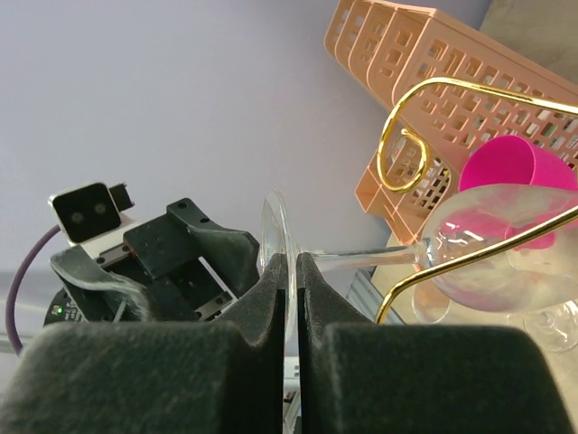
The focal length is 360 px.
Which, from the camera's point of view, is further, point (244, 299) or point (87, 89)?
point (87, 89)

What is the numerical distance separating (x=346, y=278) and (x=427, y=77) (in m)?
0.59

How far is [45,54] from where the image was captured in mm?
573

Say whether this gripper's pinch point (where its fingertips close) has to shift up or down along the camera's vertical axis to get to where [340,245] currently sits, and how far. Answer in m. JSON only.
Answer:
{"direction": "down", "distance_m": 0.039}

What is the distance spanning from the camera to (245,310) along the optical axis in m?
0.09

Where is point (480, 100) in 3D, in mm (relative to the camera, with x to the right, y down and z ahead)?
(182, -119, 345)

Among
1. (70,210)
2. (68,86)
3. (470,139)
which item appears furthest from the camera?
(68,86)

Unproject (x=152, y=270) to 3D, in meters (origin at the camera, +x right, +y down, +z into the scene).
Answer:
(-0.103, 0.035, 0.254)

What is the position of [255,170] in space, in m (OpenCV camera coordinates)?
(-0.080, -0.103, 0.715)

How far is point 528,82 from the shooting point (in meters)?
0.34

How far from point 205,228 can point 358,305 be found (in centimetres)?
61.5

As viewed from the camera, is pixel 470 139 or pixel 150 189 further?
pixel 150 189

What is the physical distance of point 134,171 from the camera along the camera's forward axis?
673 millimetres

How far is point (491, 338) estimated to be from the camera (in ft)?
0.11

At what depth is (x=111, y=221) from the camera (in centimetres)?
29.0

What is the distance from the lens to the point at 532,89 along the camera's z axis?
0.35 metres

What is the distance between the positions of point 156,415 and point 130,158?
71.2 cm

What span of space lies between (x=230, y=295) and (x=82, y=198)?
13.8cm

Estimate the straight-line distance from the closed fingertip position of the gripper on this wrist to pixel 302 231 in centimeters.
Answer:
63.9

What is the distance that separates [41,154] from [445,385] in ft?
2.53

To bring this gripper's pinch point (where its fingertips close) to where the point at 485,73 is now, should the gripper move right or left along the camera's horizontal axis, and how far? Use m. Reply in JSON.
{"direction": "right", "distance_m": 0.181}

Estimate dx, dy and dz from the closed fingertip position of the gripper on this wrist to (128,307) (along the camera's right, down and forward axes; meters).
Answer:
(-0.094, 0.033, 0.052)

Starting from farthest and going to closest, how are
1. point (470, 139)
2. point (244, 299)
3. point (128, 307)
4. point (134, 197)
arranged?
point (134, 197), point (470, 139), point (128, 307), point (244, 299)

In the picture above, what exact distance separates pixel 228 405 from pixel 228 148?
684mm

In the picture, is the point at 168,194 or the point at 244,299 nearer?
the point at 244,299

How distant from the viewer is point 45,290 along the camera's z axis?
0.73 m

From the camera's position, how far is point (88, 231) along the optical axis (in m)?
0.28
